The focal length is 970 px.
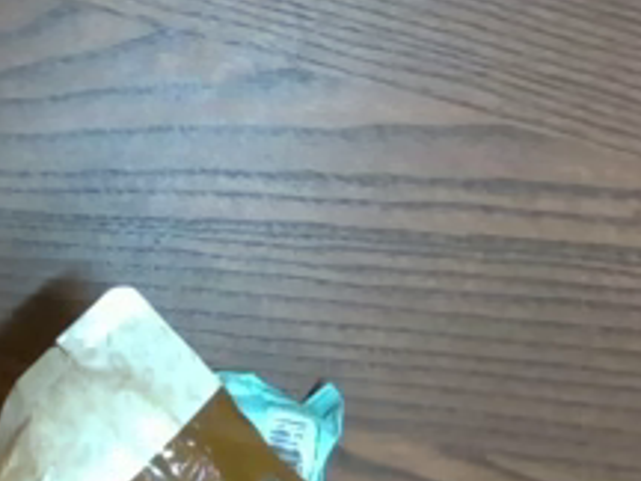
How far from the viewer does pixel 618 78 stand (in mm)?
387

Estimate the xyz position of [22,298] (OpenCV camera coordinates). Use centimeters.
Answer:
(-10.0, 1.9, 31.4)

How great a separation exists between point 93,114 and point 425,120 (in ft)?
0.389

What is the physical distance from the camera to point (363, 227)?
0.356 metres

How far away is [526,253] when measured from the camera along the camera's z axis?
37.9cm

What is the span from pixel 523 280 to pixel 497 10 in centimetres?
9.8

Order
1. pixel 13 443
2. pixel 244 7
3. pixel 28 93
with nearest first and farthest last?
pixel 13 443 → pixel 28 93 → pixel 244 7

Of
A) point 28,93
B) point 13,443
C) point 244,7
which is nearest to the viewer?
point 13,443

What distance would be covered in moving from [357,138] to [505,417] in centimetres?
12.0

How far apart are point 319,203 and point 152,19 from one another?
0.086m

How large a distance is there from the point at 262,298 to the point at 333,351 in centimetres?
3.4

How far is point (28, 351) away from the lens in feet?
1.035

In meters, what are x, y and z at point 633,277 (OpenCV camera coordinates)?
(0.115, 0.015, 0.396)

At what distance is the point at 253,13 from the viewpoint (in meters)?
0.336

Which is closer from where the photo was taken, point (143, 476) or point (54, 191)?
point (143, 476)

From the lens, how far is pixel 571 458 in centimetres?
39.3

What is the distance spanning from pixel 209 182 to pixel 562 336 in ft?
0.488

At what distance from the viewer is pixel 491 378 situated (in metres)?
0.378

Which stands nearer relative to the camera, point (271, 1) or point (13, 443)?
point (13, 443)

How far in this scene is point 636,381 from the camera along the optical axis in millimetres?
400

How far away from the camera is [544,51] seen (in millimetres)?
376

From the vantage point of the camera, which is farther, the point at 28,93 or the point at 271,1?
the point at 271,1

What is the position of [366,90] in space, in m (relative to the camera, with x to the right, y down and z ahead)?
(0.014, -0.052, 0.353)
